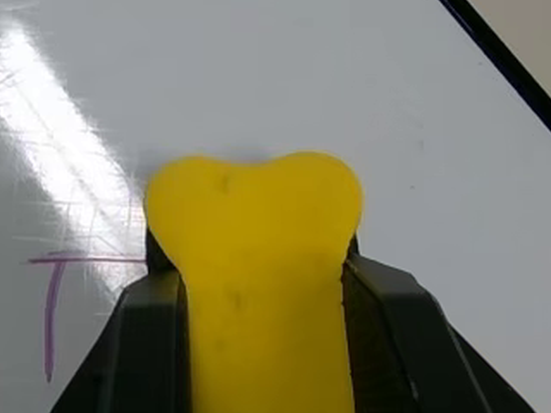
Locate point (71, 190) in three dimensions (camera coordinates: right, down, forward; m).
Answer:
(-0.038, -0.003, 0.125)

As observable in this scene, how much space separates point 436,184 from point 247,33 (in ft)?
0.160

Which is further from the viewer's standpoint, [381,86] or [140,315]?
[381,86]

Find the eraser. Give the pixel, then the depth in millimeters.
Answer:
(257,329), 91 millimeters

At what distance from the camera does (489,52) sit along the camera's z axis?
0.489ft

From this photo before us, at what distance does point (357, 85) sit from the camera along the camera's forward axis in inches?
5.59

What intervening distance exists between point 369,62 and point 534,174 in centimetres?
4.0

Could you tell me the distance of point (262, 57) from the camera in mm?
140

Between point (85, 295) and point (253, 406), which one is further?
point (85, 295)

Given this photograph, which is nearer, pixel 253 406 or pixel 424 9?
pixel 253 406

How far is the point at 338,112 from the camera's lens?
0.139 meters

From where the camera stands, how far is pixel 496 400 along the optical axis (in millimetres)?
71

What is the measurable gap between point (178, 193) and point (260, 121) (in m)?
0.040

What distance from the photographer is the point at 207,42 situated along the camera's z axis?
139mm

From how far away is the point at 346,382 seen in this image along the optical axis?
0.089m

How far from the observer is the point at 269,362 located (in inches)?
3.49

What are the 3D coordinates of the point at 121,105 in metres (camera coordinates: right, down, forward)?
(-0.030, -0.020, 0.132)

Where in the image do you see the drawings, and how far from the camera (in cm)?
(52, 302), 11.8 cm
